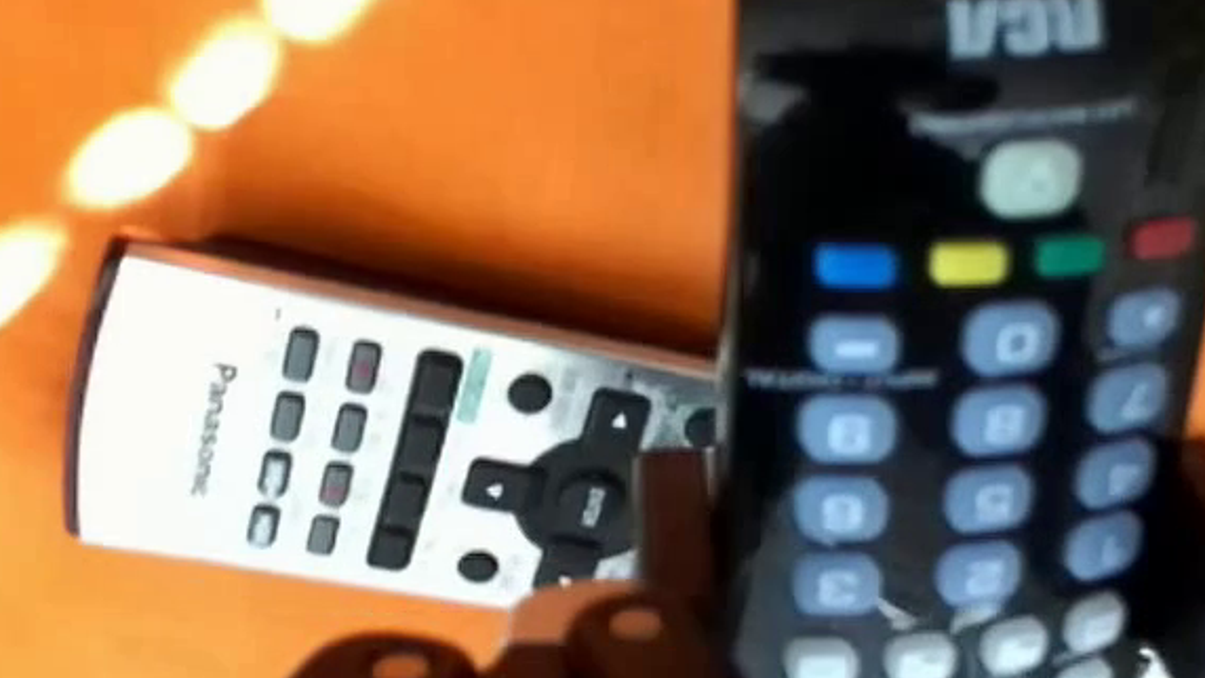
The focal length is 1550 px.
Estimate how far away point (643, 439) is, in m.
0.236
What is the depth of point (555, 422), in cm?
23.3
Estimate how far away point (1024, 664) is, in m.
0.159
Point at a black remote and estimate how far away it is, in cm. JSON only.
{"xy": [993, 3], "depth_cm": 12.9}
